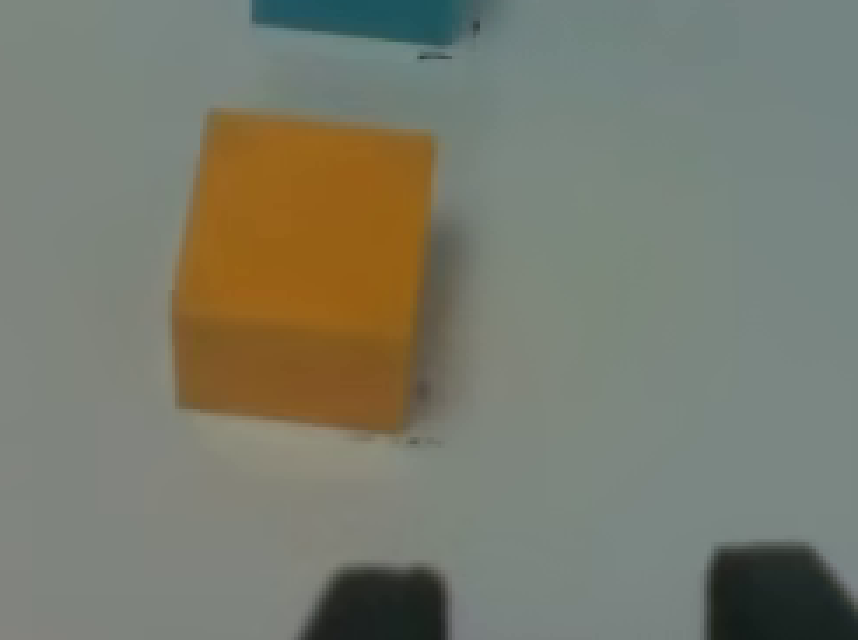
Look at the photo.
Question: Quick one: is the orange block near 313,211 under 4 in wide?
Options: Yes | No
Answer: Yes

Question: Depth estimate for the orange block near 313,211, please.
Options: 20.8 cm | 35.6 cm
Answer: 35.6 cm

